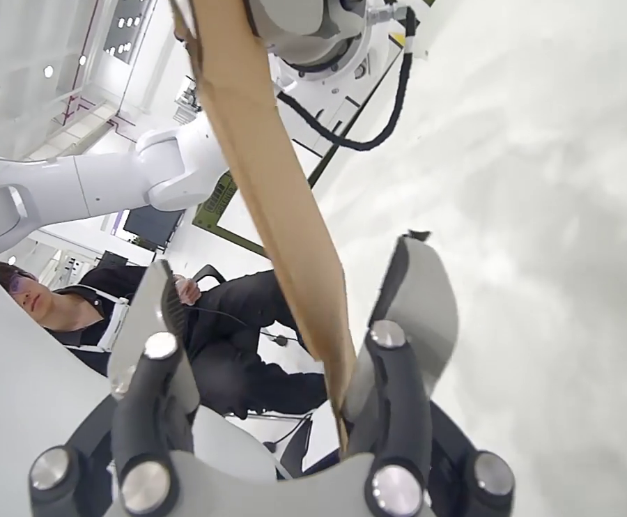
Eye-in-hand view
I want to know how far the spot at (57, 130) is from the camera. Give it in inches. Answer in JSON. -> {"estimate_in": 208.8}
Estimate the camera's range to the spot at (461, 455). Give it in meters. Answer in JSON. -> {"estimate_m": 0.074}
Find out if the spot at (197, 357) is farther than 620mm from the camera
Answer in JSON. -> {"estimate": true}
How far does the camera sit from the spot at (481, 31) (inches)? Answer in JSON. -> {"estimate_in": 17.4}
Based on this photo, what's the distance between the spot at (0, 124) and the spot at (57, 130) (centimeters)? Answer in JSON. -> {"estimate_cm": 99.3}
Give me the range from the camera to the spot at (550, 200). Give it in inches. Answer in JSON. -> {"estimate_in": 11.5}
